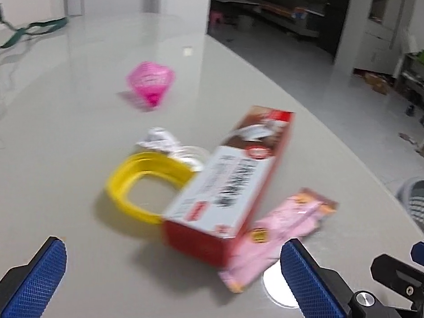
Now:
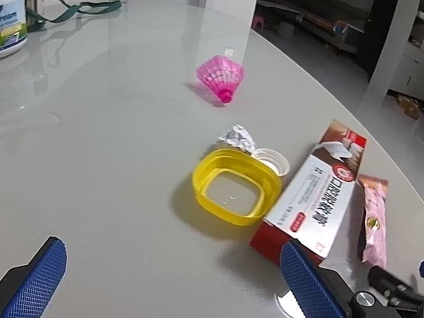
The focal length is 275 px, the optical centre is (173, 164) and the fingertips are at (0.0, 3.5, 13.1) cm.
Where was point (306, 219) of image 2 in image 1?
[207, 206]
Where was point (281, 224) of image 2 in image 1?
[179, 217]
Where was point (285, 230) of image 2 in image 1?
[182, 222]
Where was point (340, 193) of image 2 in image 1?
[254, 172]
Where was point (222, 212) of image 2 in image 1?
[137, 213]
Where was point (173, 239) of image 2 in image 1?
[93, 242]
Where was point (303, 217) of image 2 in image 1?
[204, 205]
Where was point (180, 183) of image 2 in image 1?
[102, 190]
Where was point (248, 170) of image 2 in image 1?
[167, 169]
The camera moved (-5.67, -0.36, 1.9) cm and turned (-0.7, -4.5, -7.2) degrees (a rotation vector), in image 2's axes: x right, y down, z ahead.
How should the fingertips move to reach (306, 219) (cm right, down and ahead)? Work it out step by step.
Match in image 1: (207, 206)
Lens distortion: too large to triangulate
Estimated depth ≈ 17.8 cm
Right of the camera ≈ 9.5 cm
Down from the camera ≈ 4.0 cm
From the fingertips = (right, down, depth) − fingertips = (9.5, 4.0, 17.8) − (0.0, 3.5, 13.1) = (9.5, 0.5, 4.7) cm
Between the fingers? no
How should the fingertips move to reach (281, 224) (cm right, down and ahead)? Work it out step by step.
Match in image 1: (179, 217)
Lens distortion: too large to triangulate
Estimated depth ≈ 17.3 cm
Right of the camera ≈ 7.3 cm
Down from the camera ≈ 4.1 cm
From the fingertips = (right, down, depth) − fingertips = (7.3, 4.1, 17.3) − (0.0, 3.5, 13.1) = (7.3, 0.6, 4.2) cm
Between the fingers? no
